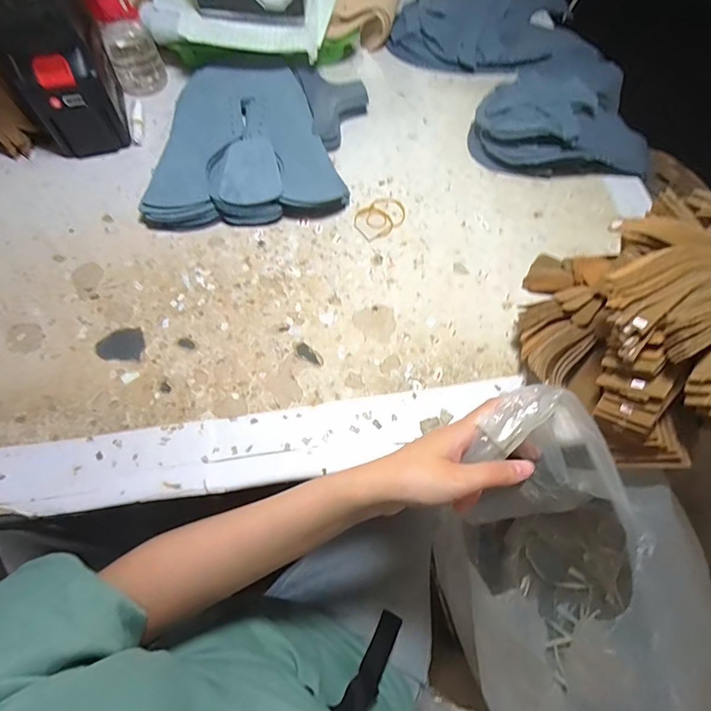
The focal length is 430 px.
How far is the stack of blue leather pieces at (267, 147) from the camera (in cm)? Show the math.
Opposite edges: (140, 200), (349, 199)
True size ≈ 24.0 cm
Size in pixels = √((349 − 140)² + (200 − 199)²) = 209 px
Depth = focal length × true size / size in pixels = 430 × 24.0 / 209 = 49.4 cm
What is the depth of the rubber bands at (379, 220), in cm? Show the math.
Opposite edges: (358, 231), (403, 205)
True size ≈ 5.8 cm
Size in pixels = √((403 − 358)² + (231 − 205)²) = 52 px
Depth = focal length × true size / size in pixels = 430 × 5.8 / 52 = 48.0 cm
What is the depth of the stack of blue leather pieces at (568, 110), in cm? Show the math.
Opposite edges: (468, 143), (646, 143)
True size ≈ 20.9 cm
Size in pixels = 646 − 468 = 178 px
Depth = focal length × true size / size in pixels = 430 × 20.9 / 178 = 50.5 cm
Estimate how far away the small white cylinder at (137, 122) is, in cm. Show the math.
Opposite edges: (136, 100), (139, 145)
True size ≈ 5.4 cm
Size in pixels = √((139 − 136)² + (145 − 100)²) = 45 px
Depth = focal length × true size / size in pixels = 430 × 5.4 / 45 = 51.6 cm
